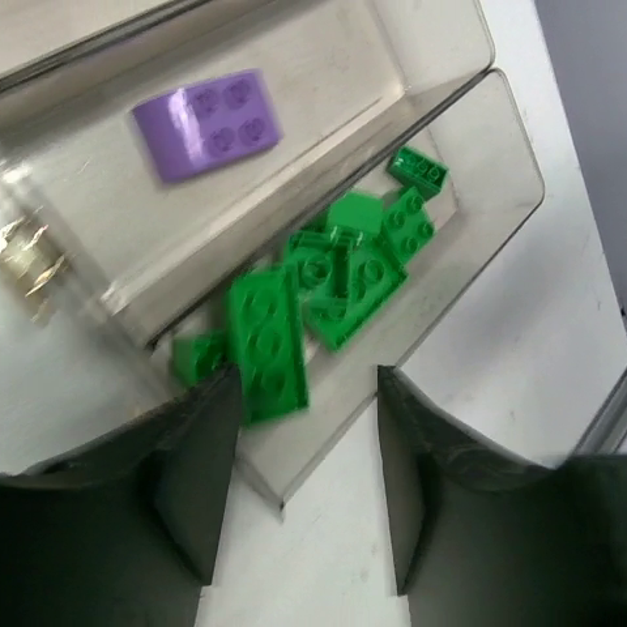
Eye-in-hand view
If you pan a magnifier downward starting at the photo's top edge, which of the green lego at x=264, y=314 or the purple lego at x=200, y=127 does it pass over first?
the purple lego
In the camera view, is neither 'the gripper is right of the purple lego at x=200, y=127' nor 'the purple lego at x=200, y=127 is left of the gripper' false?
yes
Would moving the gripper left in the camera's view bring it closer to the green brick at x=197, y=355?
yes
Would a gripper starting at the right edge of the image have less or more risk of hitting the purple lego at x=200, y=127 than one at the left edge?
less
